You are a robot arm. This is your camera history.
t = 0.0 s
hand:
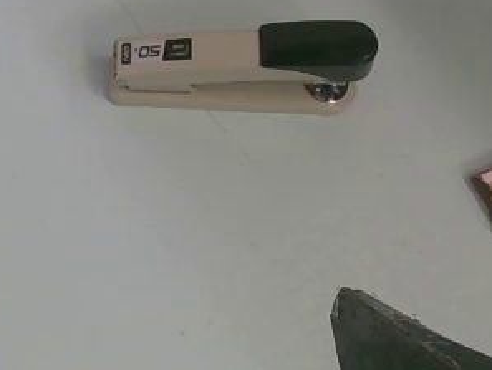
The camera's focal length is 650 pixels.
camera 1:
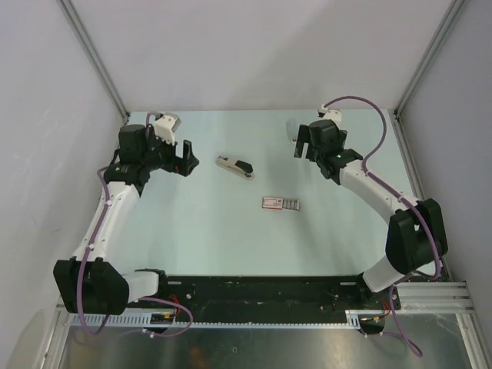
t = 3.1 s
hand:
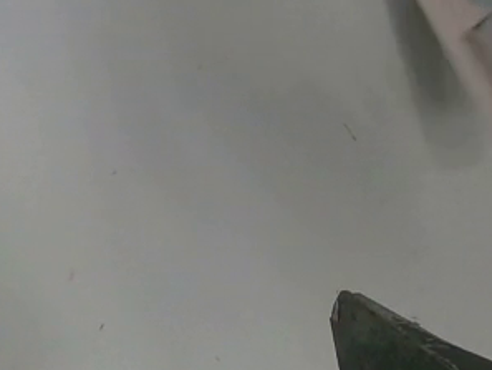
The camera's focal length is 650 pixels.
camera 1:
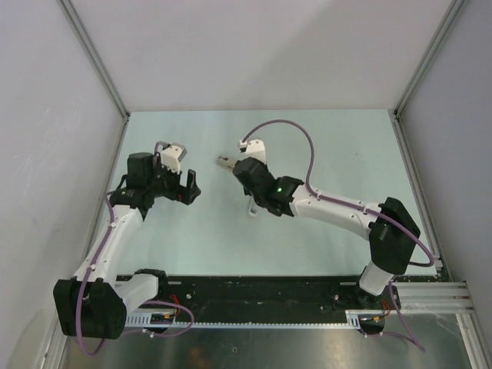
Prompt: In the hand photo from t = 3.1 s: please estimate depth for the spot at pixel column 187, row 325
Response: The depth is 12 in.

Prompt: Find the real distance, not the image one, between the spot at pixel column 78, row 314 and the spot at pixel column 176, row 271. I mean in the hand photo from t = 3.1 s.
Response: I get 2 in.

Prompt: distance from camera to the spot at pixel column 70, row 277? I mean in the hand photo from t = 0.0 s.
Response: It's 14 in away.

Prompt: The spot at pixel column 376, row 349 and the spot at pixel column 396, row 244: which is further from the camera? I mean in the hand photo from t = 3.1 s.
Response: The spot at pixel column 396, row 244 is farther.

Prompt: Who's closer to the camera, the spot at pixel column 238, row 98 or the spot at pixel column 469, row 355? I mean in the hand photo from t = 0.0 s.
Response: The spot at pixel column 469, row 355, it seems.

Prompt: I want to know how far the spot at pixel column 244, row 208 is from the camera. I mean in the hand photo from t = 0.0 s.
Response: 15 in.

